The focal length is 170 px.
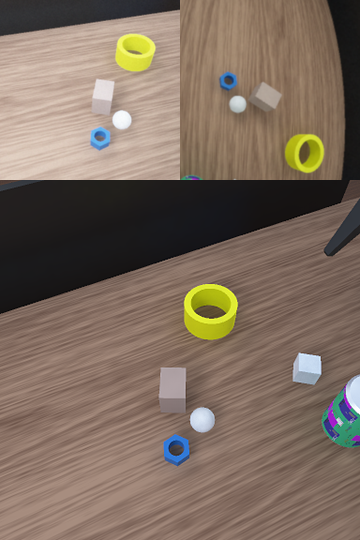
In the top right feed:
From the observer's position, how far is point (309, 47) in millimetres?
574

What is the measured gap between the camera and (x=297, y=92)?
50.6 cm

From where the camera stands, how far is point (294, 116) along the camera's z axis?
1.583ft

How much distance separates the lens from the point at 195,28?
1.380 ft

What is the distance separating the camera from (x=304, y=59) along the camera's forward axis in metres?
0.549

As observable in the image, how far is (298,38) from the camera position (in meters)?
0.561

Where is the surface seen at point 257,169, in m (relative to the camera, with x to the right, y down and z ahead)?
(-0.027, 0.200, 0.402)

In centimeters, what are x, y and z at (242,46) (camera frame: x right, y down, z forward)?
(-7.2, -12.0, 46.5)

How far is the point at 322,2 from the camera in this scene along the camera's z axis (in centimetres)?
69.4

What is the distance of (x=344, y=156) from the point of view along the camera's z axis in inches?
26.23

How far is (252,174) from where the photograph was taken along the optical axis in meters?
0.394
